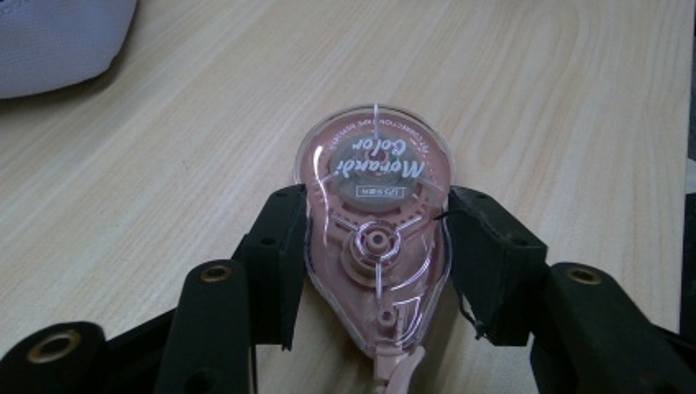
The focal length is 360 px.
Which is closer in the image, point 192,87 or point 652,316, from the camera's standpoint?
point 652,316

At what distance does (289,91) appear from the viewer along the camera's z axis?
153 millimetres

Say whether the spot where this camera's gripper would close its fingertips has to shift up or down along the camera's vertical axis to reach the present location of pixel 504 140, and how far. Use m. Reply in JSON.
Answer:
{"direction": "up", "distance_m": 0.030}

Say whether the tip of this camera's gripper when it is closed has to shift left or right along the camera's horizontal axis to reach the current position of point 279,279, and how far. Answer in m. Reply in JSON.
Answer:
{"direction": "left", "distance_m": 0.023}

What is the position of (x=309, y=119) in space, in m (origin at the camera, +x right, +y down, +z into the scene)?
(-0.016, -0.032, 0.145)

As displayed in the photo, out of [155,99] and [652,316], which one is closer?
[652,316]

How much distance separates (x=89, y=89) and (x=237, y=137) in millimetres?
75

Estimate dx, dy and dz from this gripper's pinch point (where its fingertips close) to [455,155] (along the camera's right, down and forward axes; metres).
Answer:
(0.031, -0.024, 0.022)

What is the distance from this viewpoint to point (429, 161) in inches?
3.92

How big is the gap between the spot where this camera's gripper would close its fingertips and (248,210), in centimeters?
4.5

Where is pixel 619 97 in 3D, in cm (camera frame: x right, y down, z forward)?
(11.6, -4.3, 15.0)

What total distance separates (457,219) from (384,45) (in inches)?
4.36

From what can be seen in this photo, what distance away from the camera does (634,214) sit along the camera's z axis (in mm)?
123

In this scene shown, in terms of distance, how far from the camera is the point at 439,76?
157 mm

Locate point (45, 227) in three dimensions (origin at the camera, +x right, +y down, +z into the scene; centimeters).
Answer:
(-10.4, 1.0, 12.1)

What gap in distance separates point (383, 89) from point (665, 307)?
123 mm

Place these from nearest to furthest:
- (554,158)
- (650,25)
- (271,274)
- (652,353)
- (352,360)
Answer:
(652,353) → (271,274) → (352,360) → (554,158) → (650,25)

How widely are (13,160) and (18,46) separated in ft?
0.14

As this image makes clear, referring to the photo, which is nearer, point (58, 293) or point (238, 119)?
point (58, 293)

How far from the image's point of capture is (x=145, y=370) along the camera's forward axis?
0.200ft

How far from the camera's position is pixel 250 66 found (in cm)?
16.1

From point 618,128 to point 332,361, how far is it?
0.464 feet

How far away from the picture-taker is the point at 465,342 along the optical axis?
0.10 metres

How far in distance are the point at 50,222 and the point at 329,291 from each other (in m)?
0.10

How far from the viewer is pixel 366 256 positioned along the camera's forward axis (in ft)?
0.28

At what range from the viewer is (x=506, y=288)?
71mm

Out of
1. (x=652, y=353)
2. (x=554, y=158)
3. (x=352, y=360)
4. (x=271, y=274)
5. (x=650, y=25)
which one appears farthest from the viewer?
(x=650, y=25)
